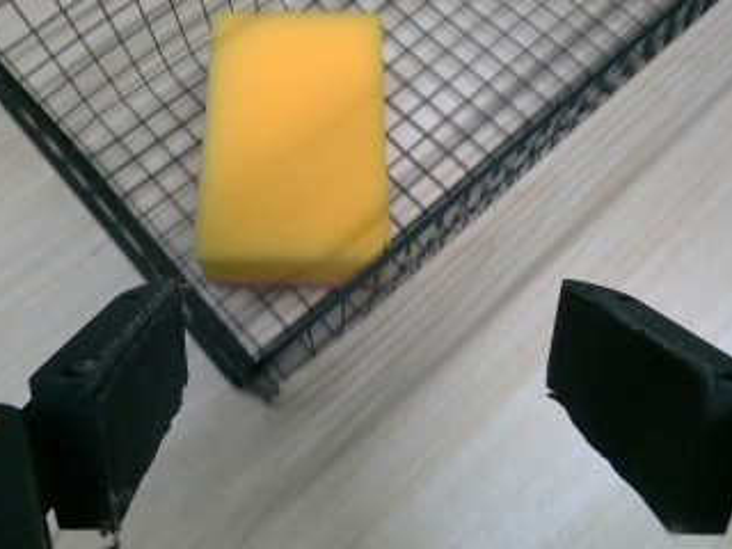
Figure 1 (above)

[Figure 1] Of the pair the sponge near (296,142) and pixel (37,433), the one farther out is the sponge near (296,142).
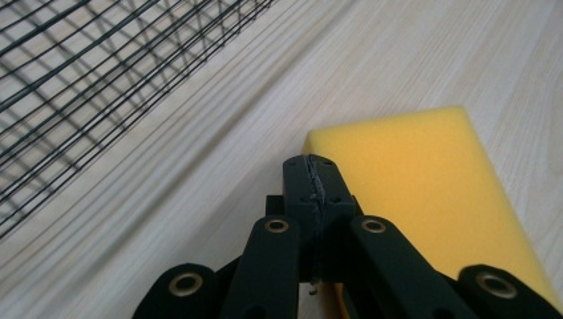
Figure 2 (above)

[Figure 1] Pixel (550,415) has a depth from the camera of 19 centimeters.
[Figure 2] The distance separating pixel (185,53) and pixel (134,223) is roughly 9 centimeters.
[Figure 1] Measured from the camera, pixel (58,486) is 6 centimeters away.
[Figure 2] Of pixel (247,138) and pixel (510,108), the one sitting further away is pixel (510,108).
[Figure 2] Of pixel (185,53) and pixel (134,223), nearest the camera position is pixel (134,223).
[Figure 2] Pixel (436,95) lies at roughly 16 centimeters from the camera.
